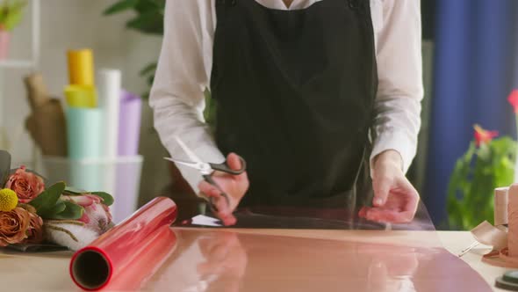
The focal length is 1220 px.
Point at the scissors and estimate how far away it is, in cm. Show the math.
Pixel: (207, 169)
Endpoints: (175, 139), (229, 199)
Size in the image = √((229 - 175)² + (199 - 139)²) = 81 px
Actual size ≈ 20.1 cm
Depth = focal length · actual size / size in the image = 1220 · 20.1 / 81 = 302.7 cm
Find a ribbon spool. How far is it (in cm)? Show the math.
Pixel: (500, 206)
Endpoints: (500, 224), (501, 187)
Size in the image = √((501 - 500)² + (224 - 187)²) = 37 px
Actual size ≈ 8.2 cm
Depth = focal length · actual size / size in the image = 1220 · 8.2 / 37 = 270.4 cm
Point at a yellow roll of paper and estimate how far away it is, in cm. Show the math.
Pixel: (81, 67)
Endpoints: (80, 49), (82, 84)
Size in the image = √((82 - 80)² + (84 - 49)²) = 35 px
Actual size ≈ 11.6 cm
Depth = focal length · actual size / size in the image = 1220 · 11.6 / 35 = 404.3 cm
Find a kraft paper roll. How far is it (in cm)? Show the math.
Pixel: (110, 107)
Endpoints: (109, 69), (111, 156)
Size in the image = √((111 - 109)² + (156 - 69)²) = 87 px
Actual size ≈ 29.2 cm
Depth = focal length · actual size / size in the image = 1220 · 29.2 / 87 = 409.5 cm
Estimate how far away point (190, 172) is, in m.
3.058
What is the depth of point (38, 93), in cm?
449.3
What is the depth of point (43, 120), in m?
4.310
